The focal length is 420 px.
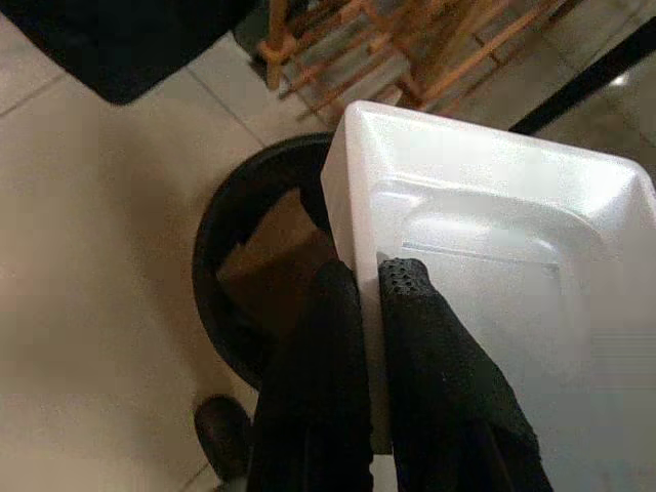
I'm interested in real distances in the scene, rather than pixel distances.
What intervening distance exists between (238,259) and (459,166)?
330mm

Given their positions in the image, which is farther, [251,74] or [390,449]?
[251,74]

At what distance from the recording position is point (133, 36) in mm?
499

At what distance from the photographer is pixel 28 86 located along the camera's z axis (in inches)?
22.29

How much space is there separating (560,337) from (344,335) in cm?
10.0

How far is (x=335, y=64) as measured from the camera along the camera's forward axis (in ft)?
2.132

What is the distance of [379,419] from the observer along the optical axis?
73mm

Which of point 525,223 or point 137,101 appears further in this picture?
point 137,101

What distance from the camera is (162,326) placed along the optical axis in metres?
0.542

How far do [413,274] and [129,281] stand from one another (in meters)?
0.546

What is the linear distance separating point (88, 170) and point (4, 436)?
1.117 feet

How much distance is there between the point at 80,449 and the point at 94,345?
123 millimetres

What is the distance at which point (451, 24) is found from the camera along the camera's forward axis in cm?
30.6

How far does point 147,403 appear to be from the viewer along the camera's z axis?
52.3cm

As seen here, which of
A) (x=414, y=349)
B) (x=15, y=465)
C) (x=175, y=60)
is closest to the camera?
(x=414, y=349)

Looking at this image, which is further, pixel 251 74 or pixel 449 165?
pixel 251 74

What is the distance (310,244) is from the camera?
0.482m

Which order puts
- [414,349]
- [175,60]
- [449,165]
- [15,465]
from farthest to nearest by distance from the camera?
[175,60]
[15,465]
[449,165]
[414,349]

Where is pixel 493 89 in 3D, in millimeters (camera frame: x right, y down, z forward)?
(264, -254, 678)

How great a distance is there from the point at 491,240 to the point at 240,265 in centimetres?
32.2

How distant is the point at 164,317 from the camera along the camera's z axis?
0.544m

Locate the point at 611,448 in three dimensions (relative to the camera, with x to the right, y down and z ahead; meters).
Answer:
(0.080, 0.058, 0.118)

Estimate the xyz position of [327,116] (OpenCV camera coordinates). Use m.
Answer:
(-0.006, -0.195, 0.632)
